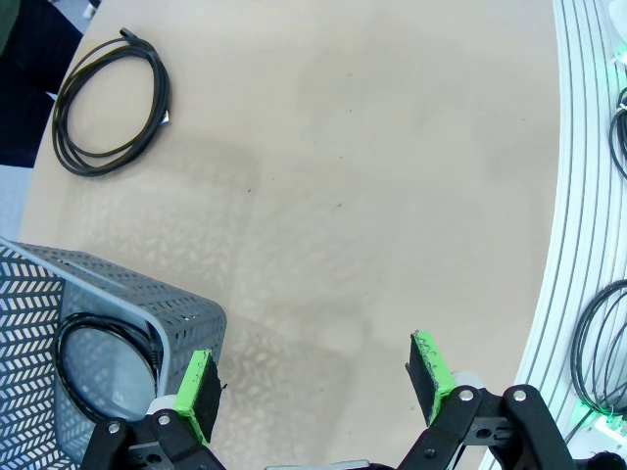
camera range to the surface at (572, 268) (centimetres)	42.4
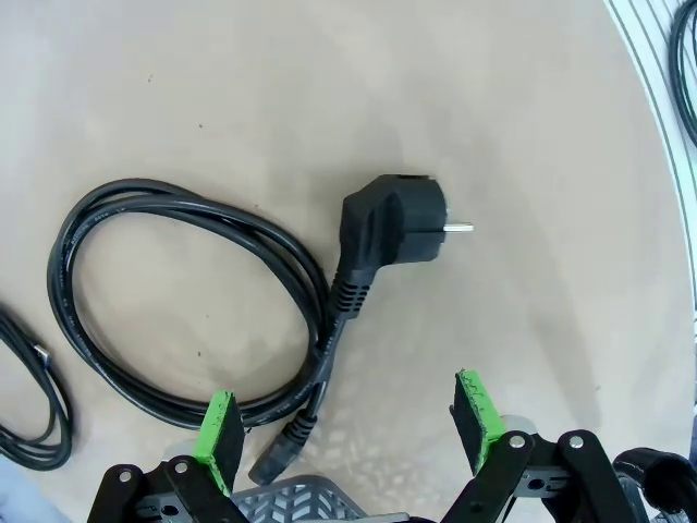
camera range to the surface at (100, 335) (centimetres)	20.1
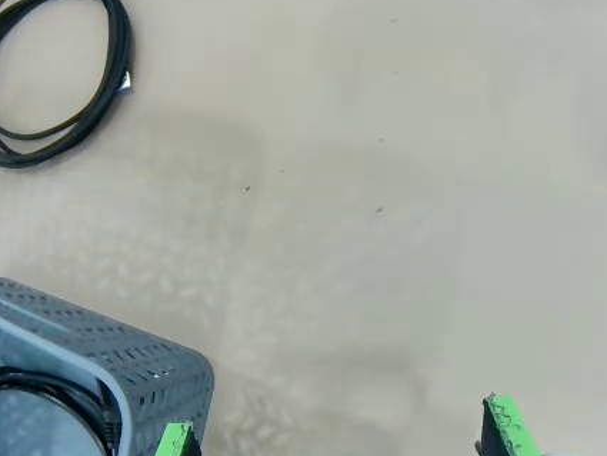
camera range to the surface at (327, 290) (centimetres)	30.9
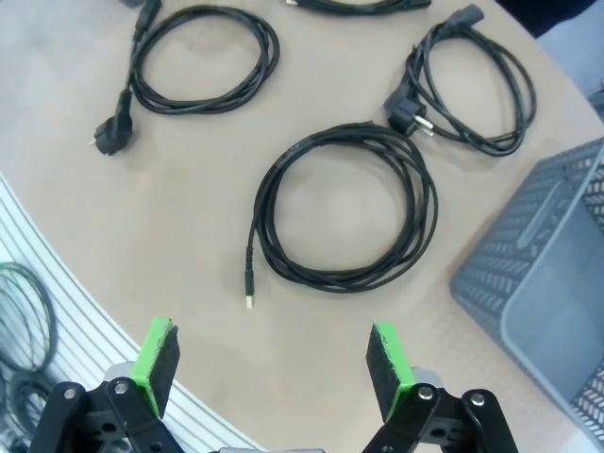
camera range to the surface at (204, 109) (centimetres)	32.1
